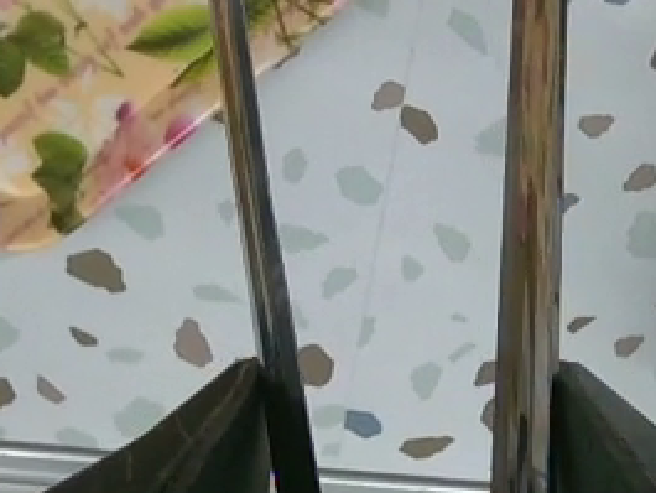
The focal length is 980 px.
Prompt: I need to know if the point at (355,149) is closer than 40 centimeters to the camera.
A. No
B. Yes
Response: B

Prompt: What's the depth to the point at (248,452)?
A. 12.7 centimeters
B. 6.1 centimeters
Response: A

Prompt: From the camera's point of view, is the point at (389,362) or the point at (125,35) farther away?
A. the point at (389,362)
B. the point at (125,35)
Response: A

Prompt: What distance is the point at (43,350) from the camera at?
A. 33.2 centimeters
B. 51.8 centimeters
Response: A

Prompt: Guess how far the point at (451,407) is from the lens.
A. 34.2 centimeters
B. 49.4 centimeters
Response: A

Prompt: The point at (422,216) — depth?
A. 29.7 centimeters
B. 62.6 centimeters
C. 14.1 centimeters
D. 132.0 centimeters
Response: A

Prompt: Roughly how far is the point at (248,452) from the point at (43,350) in the actual scene?
A. 42.2 centimeters
B. 22.1 centimeters
Response: B

